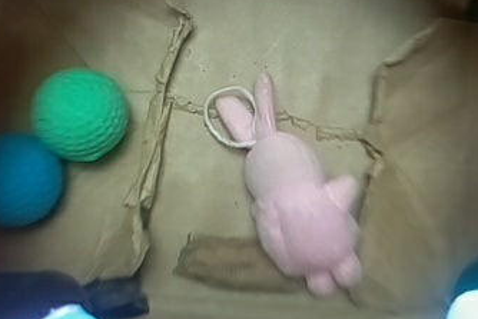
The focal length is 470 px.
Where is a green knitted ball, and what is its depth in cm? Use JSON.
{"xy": [80, 116], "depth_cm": 19.1}
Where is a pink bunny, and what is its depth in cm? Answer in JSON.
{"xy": [296, 200], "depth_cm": 20.3}
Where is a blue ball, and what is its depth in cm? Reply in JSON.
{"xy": [16, 180], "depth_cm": 19.2}
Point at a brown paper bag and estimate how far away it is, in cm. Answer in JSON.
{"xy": [294, 2], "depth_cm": 23.8}
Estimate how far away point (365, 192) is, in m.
0.236
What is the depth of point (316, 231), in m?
0.202
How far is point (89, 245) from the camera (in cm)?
21.7
